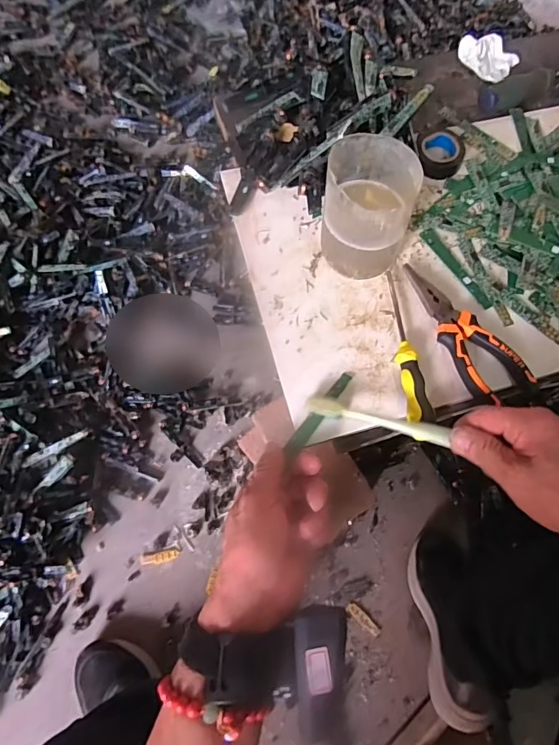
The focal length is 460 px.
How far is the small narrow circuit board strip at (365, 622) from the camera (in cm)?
74.6
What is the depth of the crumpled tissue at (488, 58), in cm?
56.6
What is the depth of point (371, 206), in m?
0.371
